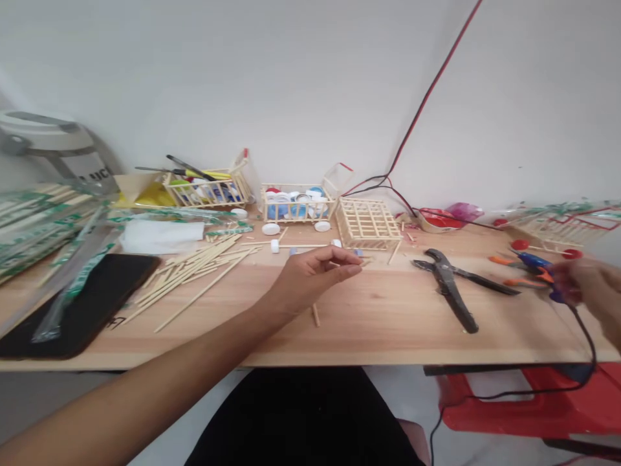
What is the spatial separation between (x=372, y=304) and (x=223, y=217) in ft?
1.100

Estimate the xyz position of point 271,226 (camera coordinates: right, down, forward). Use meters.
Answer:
(-0.072, -0.016, 0.391)

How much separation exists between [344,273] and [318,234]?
21.0cm

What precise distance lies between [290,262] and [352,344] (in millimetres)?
167

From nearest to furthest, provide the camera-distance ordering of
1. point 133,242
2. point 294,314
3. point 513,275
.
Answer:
point 294,314
point 133,242
point 513,275

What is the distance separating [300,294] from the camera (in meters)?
0.213

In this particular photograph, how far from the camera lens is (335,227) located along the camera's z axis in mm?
448

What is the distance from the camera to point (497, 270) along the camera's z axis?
0.390 meters

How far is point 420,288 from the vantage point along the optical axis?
12.96 inches

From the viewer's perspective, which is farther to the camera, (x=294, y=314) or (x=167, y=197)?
(x=167, y=197)

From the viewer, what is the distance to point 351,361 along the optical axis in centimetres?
25.2

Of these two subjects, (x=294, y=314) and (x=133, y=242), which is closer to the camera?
(x=294, y=314)

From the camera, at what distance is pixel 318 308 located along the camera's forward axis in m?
0.291

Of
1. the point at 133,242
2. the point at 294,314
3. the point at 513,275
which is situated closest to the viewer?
the point at 294,314

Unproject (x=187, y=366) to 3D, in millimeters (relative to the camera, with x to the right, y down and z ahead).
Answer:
(-104, 152, 184)

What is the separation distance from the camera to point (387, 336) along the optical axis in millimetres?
267

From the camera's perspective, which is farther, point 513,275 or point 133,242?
point 513,275

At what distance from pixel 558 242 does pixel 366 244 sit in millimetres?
452

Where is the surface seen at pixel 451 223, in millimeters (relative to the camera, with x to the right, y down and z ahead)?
(341, -30, 470)

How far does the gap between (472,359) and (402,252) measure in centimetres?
22.9

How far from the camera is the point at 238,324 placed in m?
0.199

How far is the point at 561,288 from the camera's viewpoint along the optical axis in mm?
242

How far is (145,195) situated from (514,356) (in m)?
0.658
